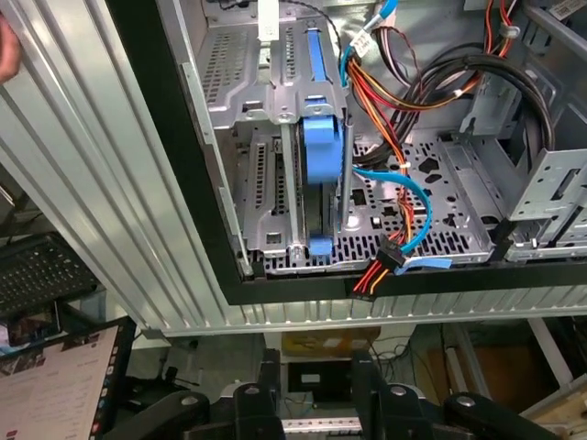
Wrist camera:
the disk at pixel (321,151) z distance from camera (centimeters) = 21
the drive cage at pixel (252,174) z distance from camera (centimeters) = 35
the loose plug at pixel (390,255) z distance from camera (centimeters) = 22
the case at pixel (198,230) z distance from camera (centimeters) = 24
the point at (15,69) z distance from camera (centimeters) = 32
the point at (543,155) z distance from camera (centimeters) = 22
